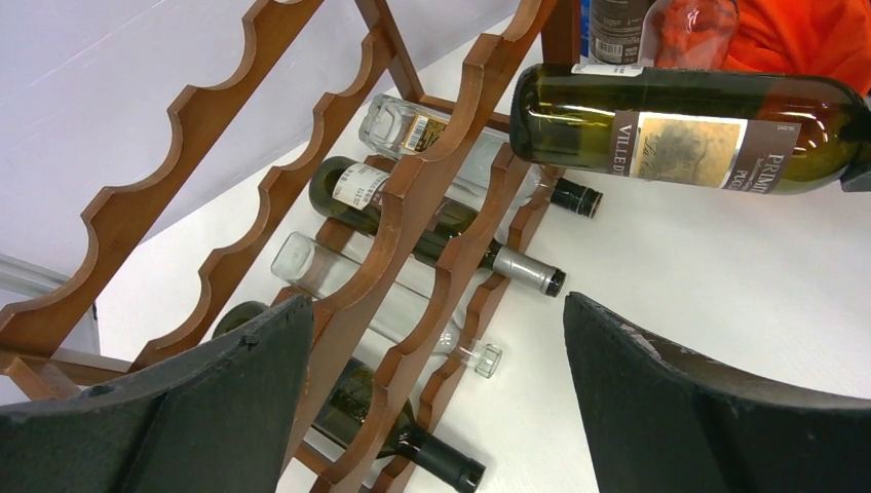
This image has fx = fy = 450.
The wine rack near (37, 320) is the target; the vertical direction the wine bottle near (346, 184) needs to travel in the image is down.
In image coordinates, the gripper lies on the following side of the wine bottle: right.
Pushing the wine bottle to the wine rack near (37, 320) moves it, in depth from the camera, closer
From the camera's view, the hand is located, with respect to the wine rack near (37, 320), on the right.
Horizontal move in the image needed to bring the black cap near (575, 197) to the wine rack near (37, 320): left.
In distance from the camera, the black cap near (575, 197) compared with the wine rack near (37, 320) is farther.
